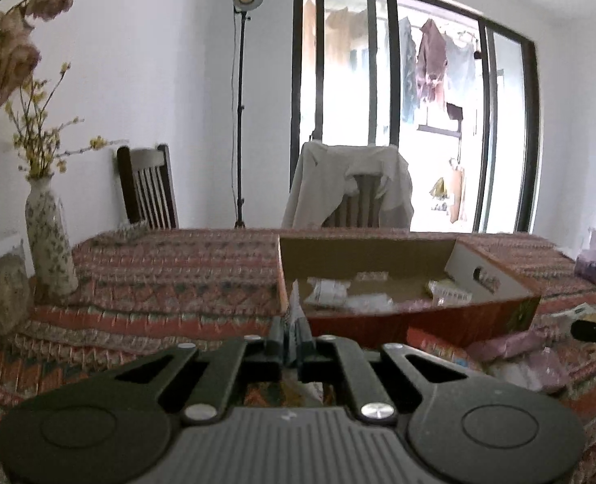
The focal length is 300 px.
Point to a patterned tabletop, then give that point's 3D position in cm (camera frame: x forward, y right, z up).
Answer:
[179,272], at (49.0, -20.2, -5.1)

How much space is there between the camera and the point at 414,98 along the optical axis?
7.910 ft

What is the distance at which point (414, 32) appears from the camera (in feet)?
7.739

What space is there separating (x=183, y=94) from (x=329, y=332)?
153.1cm

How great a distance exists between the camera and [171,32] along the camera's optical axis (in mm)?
1045

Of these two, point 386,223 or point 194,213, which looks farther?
point 194,213

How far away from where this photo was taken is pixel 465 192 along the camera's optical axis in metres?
3.664

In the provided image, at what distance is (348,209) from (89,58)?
45.00 inches

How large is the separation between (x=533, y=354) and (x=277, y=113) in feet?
6.490

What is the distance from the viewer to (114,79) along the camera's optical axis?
2.225 feet

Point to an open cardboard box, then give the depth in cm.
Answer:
(414,324), 26.6 cm

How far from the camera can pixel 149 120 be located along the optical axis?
3.253 ft

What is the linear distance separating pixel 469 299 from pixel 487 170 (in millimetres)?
2422

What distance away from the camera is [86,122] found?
1.899ft

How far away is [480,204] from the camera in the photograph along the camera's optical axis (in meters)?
2.302

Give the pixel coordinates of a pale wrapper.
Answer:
(295, 308)

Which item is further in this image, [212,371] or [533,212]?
[533,212]

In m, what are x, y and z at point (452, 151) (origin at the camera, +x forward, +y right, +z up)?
(3.703, 2.156, 1.265)

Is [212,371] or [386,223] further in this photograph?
[386,223]

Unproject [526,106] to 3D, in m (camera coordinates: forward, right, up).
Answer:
(2.038, 2.177, 1.298)
